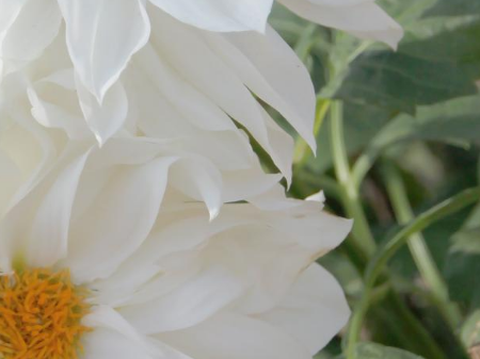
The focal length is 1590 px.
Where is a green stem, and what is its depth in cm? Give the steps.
Location: (419, 246)
Edges: (383, 163), (456, 331)
Size in the image = sqrt((456 - 383)^2 + (331 - 163)^2) = 183 px
Actual size: about 5.9 cm
Distance = focal length * actual size / size in the image = 1590 * 5.9 / 183 = 51.3 cm
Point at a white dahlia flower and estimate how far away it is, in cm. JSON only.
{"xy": [60, 100], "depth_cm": 33.8}
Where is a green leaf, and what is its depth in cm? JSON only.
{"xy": [432, 63], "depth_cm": 43.4}
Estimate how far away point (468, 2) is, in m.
0.446
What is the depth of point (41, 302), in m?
0.372
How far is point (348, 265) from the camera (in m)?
0.468
